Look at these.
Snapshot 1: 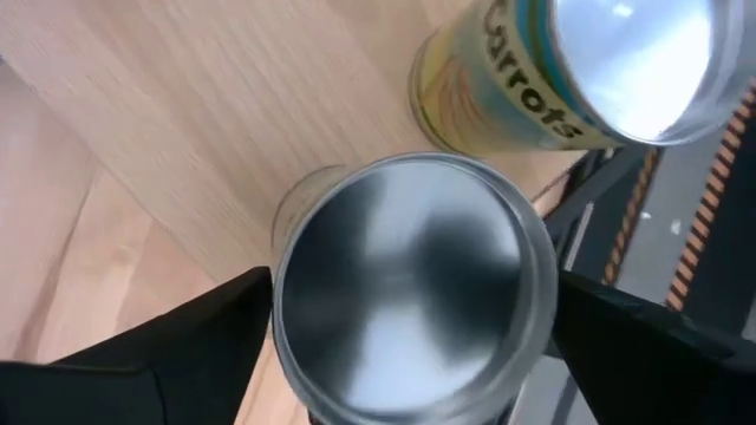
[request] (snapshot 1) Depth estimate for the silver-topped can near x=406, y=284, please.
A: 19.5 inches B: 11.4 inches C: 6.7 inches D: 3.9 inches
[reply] D
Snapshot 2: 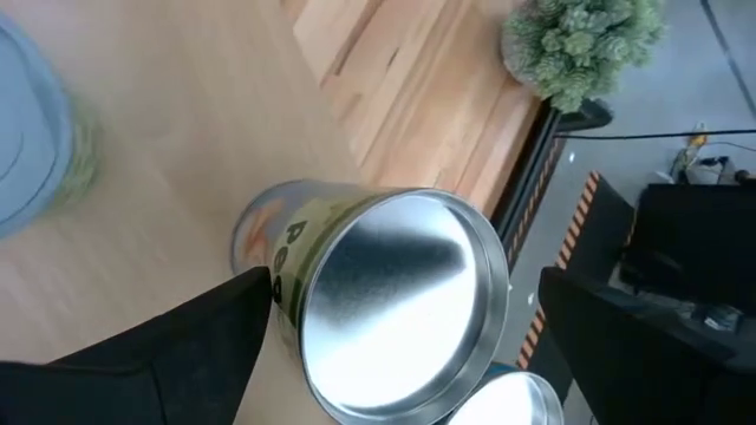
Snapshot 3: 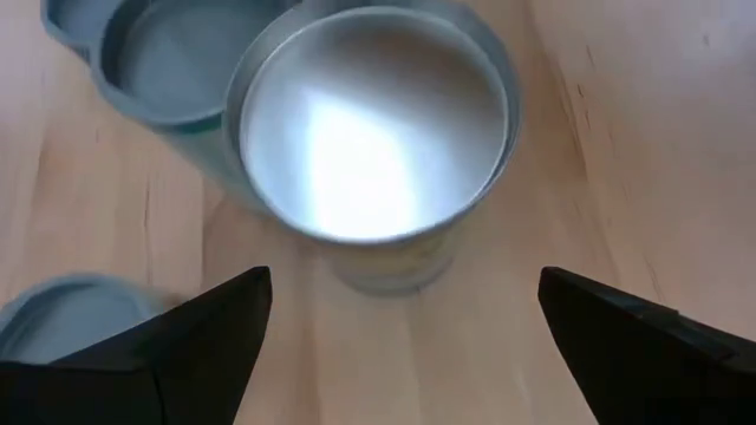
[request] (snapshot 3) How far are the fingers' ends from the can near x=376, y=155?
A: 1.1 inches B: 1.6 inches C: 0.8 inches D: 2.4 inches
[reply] B
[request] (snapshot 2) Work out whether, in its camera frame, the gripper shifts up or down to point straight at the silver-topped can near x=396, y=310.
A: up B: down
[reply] B
